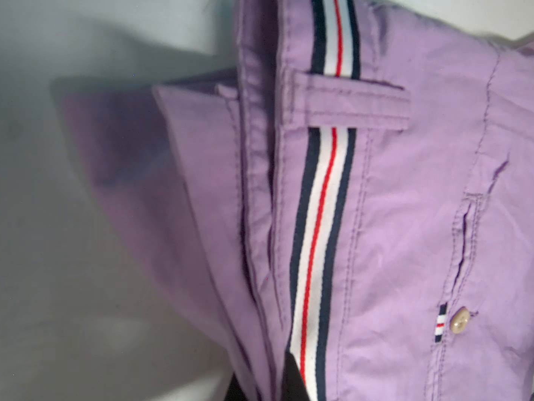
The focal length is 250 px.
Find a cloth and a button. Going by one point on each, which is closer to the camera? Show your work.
Cloth: at (339, 194), depth ≈ 8.9 cm
Button: at (462, 317), depth ≈ 14.2 cm
Depths: 8.9 < 14.2
Answer: cloth
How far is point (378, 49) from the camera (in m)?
0.08
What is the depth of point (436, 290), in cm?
12.5
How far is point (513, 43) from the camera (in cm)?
14.0
